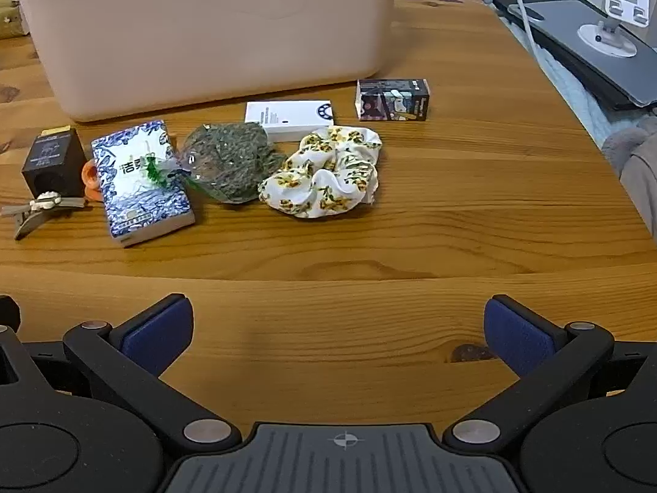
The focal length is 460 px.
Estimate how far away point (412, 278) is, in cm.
21.8
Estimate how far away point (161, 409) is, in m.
0.061
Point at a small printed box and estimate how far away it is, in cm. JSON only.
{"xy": [392, 99], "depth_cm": 30.1}
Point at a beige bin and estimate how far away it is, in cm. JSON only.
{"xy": [220, 15], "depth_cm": 26.9}
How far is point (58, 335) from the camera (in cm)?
18.2
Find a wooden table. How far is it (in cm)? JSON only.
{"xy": [409, 253], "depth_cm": 23.0}
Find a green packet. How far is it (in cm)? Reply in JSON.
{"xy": [229, 162], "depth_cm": 23.9}
